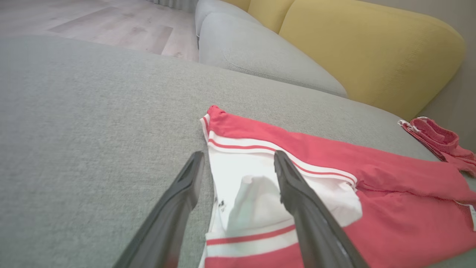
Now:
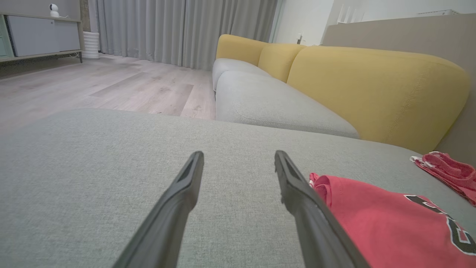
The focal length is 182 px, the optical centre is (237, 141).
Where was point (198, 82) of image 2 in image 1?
[178, 25]
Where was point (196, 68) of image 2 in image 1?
[176, 8]
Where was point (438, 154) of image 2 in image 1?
[425, 119]
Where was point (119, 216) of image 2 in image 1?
[87, 162]
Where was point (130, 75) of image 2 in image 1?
[96, 9]
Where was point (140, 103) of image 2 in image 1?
[109, 43]
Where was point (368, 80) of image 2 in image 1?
[367, 39]
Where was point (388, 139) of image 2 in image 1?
[375, 103]
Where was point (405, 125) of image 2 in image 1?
[395, 90]
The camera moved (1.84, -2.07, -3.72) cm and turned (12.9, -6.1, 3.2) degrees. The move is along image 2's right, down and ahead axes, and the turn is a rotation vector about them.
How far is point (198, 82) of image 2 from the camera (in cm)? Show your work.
Same point in image 1: (178, 25)
Lens distortion: small
Corrected for the turn = (178, 25) rotated by (-12.9, 6.1, -3.2) degrees = (199, 81)
Parallax in x = 199 - 198 = 1 px, too small to triangulate
Depth by eye ≈ 247.9 cm
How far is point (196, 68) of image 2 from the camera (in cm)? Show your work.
Same point in image 1: (176, 8)
Lens distortion: small
Corrected for the turn = (176, 8) rotated by (-12.9, 6.1, -3.2) degrees = (198, 68)
Parallax in x = 198 - 196 = 2 px, too small to triangulate
Depth by eye ≈ 354.8 cm
